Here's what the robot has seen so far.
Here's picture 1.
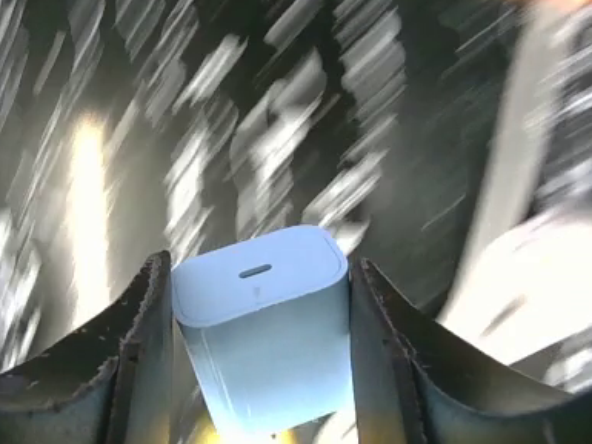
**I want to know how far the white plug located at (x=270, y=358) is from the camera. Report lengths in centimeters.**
13.9cm

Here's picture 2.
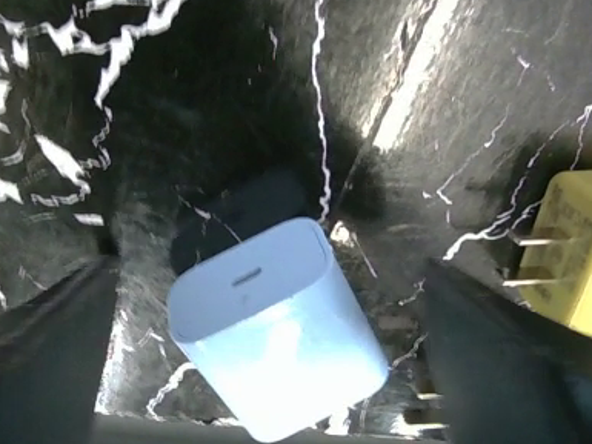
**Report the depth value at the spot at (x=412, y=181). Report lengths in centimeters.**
15.8cm

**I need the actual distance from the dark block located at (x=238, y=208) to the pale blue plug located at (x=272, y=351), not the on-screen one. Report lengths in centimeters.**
3.6cm

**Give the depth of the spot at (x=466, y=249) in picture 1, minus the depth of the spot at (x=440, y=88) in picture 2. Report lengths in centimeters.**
16.1cm

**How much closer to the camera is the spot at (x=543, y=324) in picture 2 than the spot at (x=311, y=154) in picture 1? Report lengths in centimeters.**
19.6cm

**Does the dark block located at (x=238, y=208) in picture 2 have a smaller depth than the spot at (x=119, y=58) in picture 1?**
Yes

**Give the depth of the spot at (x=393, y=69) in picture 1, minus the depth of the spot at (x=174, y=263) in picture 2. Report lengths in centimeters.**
13.2cm

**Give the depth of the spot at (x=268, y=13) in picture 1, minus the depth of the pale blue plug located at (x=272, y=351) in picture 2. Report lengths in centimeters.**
14.3cm

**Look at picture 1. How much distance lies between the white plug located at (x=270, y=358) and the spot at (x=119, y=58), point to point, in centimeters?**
20.2cm

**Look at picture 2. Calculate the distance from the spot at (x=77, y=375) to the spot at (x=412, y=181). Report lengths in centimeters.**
9.3cm

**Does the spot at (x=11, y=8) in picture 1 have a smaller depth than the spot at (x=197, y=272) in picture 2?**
No

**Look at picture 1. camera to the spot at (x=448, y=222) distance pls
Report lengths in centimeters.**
30.4cm

